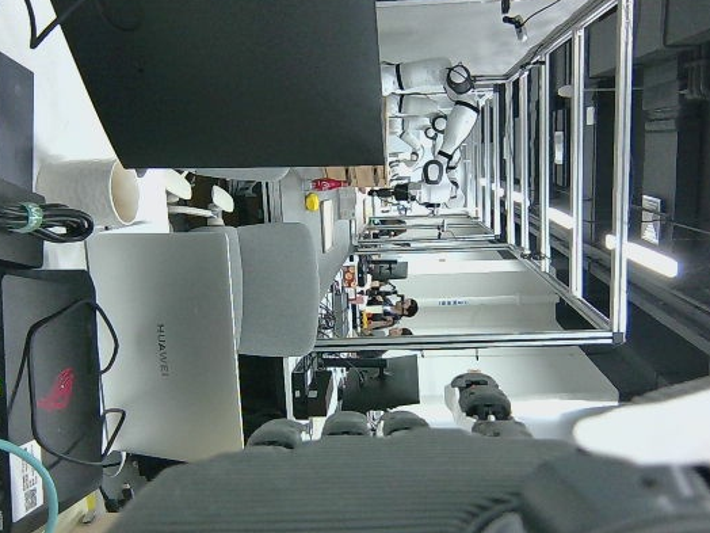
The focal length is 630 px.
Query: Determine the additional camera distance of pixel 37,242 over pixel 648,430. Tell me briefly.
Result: Pixel 37,242 is farther from the camera than pixel 648,430 by 23.4 inches.
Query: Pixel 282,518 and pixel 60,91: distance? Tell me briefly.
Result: Pixel 60,91 lies at a distance from pixel 282,518 of about 32.5 inches.
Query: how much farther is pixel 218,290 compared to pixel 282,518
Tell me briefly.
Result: The additional distance from the camera to pixel 218,290, beyond pixel 282,518, is 27.7 inches.
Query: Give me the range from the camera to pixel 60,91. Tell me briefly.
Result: From the viewpoint of this photo, pixel 60,91 is 31.1 inches away.
